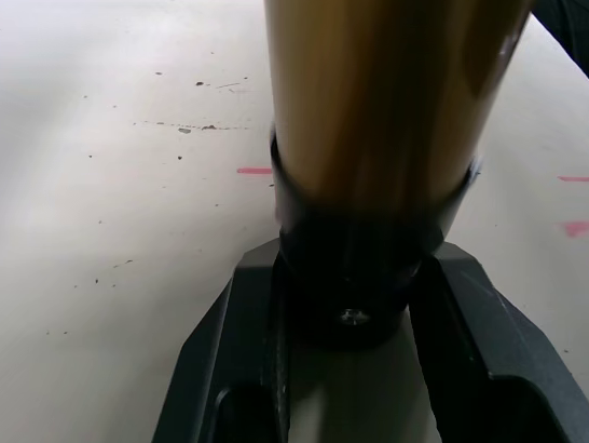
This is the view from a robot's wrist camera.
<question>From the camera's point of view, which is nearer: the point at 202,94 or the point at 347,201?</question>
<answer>The point at 347,201.</answer>
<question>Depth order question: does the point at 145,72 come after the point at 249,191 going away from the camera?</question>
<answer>Yes.</answer>
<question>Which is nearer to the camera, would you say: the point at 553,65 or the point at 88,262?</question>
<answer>The point at 88,262.</answer>
